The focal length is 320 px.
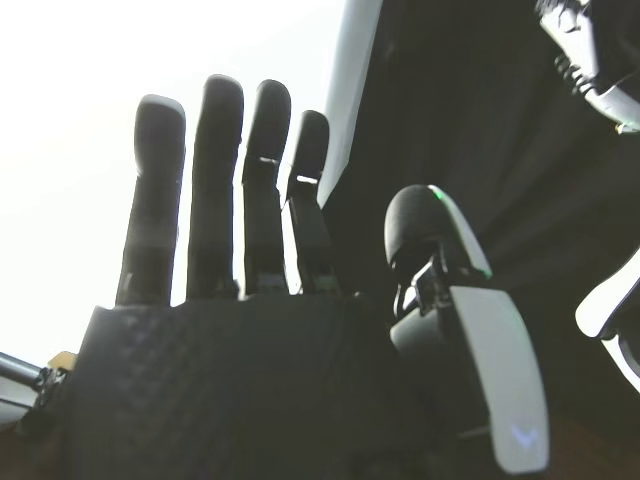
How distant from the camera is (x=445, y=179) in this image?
664 millimetres

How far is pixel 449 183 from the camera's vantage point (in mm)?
667
